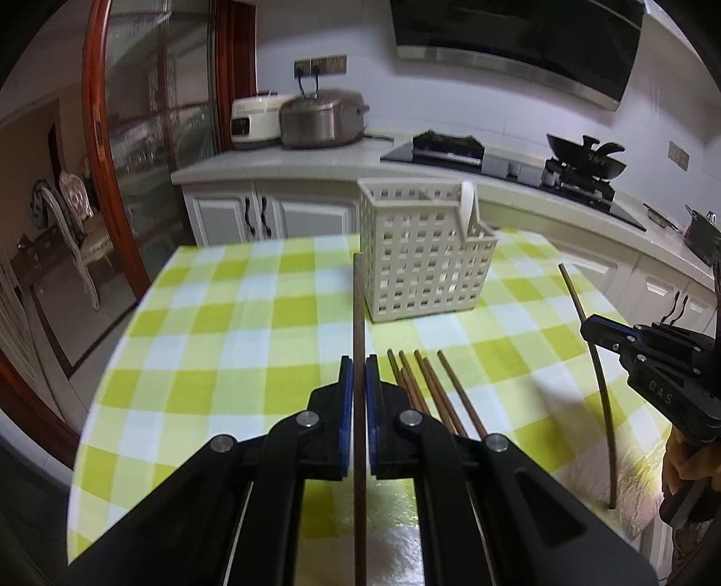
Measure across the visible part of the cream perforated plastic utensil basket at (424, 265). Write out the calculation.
True span ≈ 16.6 cm
Opposite edges: (424, 177), (433, 314)
Span in the image = √((433 - 424)² + (314 - 177)²) = 137 px
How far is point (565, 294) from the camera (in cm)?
37.7
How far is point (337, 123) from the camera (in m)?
0.79
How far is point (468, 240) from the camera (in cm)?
27.0
